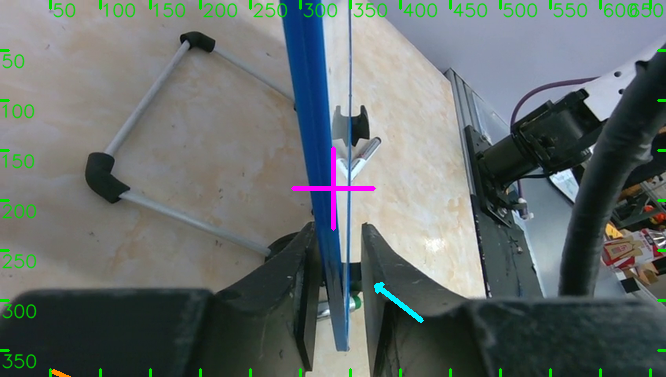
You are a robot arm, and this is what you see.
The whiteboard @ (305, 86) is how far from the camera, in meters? 0.060 metres or so.
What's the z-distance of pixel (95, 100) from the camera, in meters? 0.184 metres or so.
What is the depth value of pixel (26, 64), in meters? The camera is 0.170 metres from pixel (26, 64).
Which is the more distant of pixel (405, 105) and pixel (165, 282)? Pixel (405, 105).
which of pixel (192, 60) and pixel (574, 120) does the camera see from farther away Pixel (574, 120), it's more distant.
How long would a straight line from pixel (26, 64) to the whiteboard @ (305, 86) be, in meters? Close to 0.194 metres.
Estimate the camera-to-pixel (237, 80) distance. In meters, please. Approximately 0.269 metres.
